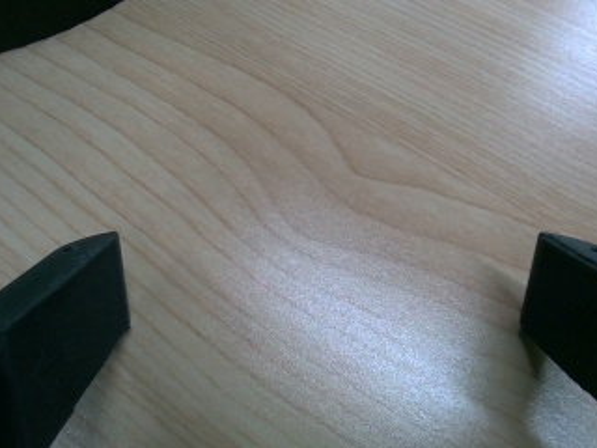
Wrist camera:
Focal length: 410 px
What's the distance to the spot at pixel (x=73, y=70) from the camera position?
13.2 cm
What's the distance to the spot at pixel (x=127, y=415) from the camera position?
9.1 cm
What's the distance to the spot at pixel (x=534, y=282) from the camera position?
8.2 cm
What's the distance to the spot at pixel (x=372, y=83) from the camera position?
13.2 cm
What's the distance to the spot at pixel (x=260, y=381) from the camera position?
9.4 cm
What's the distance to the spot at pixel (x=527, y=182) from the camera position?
11.8 cm
